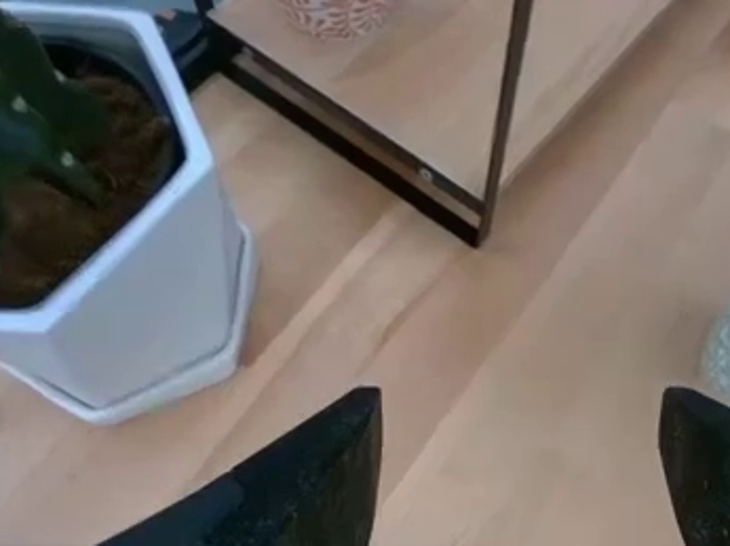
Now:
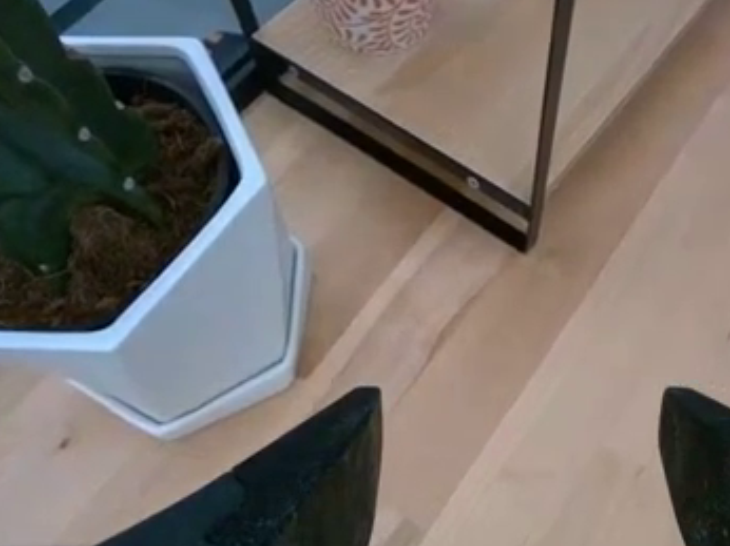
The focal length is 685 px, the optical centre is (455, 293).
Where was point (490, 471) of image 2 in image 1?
[433, 465]
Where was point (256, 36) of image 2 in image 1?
[210, 15]
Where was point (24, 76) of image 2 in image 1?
out of view
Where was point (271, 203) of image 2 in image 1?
[217, 186]
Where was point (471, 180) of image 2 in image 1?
[424, 172]
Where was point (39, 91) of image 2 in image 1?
out of view
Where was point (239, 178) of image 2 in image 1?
[185, 158]
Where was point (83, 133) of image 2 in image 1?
[18, 103]
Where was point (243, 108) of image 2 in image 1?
[193, 88]
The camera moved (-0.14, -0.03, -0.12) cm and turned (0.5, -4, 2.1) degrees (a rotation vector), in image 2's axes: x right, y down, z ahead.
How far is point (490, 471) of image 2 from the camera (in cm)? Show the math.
Match in image 1: (433, 465)
Lens distortion: small
Corrected for the turn = (433, 465) rotated by (-0.5, 4, -2.1) degrees = (487, 471)
Disparity in x = 487 - 490 = -3 px, too small to triangulate
Depth ~ 32.9 cm
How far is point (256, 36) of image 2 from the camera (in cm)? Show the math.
Match in image 1: (210, 15)
Lens distortion: small
Corrected for the turn = (210, 15) rotated by (-0.5, 4, -2.1) degrees = (254, 36)
Disparity in x = 254 - 256 = -2 px, too small to triangulate
Depth ~ 39.8 cm
